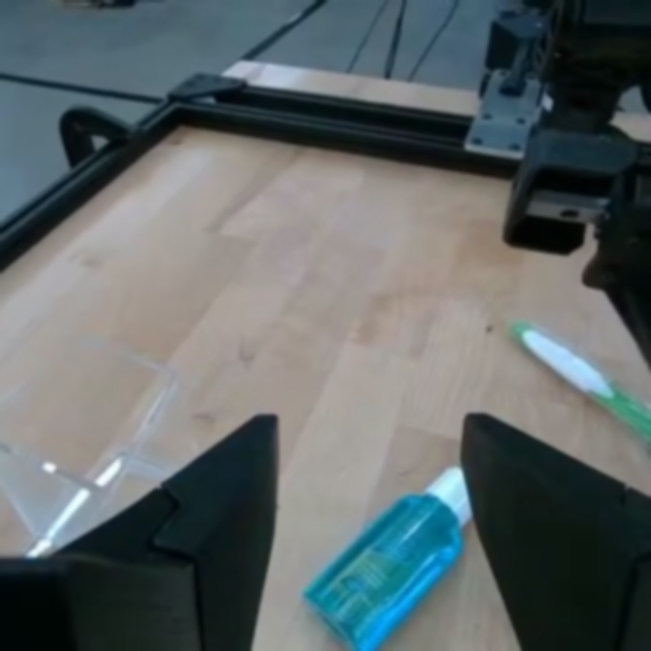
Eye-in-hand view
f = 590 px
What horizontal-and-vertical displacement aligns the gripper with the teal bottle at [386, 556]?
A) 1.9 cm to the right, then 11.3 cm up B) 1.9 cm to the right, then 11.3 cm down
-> B
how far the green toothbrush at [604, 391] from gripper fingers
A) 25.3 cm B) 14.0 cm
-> A
